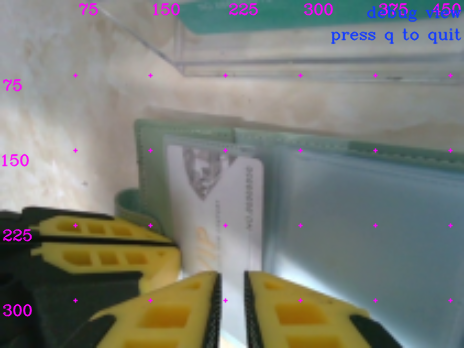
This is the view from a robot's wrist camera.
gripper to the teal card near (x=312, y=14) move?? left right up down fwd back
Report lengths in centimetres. right 2.3 / up 7.9 / forward 2.7
